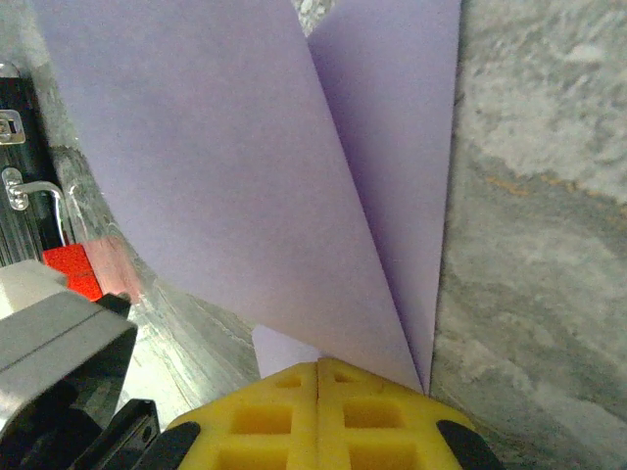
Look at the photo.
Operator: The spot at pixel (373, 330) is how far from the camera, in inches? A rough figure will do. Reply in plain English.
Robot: In this image, the depth of the spot at pixel (373, 330) is roughly 3 inches.
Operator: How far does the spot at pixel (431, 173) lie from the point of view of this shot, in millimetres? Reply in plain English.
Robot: In this image, the depth of the spot at pixel (431, 173) is roughly 59 millimetres.
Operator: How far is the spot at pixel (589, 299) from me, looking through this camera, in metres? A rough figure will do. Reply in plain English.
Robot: The range from the camera to the spot at pixel (589, 299) is 0.05 metres.
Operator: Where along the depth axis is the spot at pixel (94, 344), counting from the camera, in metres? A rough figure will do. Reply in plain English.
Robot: The spot at pixel (94, 344) sits 0.09 metres from the camera.
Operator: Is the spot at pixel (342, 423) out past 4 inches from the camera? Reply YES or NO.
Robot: NO
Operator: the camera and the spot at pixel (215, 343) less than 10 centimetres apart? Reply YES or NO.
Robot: NO
